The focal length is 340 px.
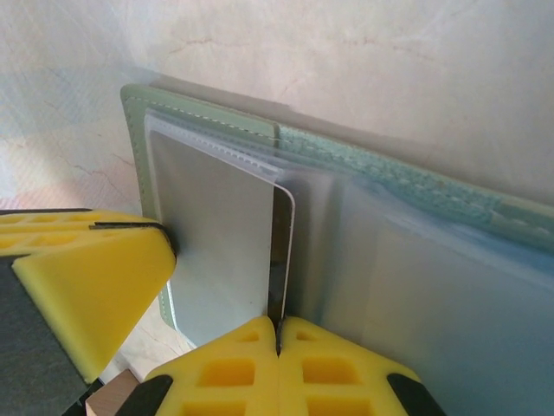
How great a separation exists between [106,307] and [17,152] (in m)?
0.172

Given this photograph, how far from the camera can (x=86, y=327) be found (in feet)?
0.273

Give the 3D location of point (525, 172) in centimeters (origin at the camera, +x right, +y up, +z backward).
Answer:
(3.9, 0.6, -5.2)

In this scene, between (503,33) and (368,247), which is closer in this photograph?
(503,33)

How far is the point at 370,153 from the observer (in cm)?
6.5

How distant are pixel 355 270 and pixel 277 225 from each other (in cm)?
2.0

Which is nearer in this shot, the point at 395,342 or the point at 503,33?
the point at 503,33

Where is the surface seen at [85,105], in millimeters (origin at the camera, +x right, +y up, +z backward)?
(-72, 40, -130)

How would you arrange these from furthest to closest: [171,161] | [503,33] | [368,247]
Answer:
[171,161], [368,247], [503,33]

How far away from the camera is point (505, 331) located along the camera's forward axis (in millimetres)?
60

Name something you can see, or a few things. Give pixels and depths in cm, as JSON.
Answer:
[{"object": "dark grey credit card", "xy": [284, 247], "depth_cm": 8.1}]

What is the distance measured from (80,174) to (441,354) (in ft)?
0.526

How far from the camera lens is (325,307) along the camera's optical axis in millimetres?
84

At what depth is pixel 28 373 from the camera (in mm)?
79

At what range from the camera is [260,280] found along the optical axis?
0.091m

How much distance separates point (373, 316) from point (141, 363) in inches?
7.24

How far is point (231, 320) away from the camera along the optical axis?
0.109 metres

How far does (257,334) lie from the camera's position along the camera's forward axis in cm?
8.1
